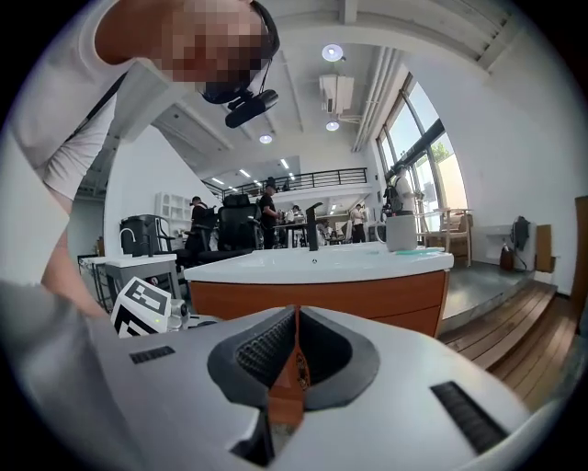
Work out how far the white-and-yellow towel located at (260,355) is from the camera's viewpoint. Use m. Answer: Not in this picture
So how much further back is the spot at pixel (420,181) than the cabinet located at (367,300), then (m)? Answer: Around 2.70 metres
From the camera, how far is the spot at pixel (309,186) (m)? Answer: Around 6.75 metres
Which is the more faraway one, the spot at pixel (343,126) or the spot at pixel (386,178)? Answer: The spot at pixel (343,126)
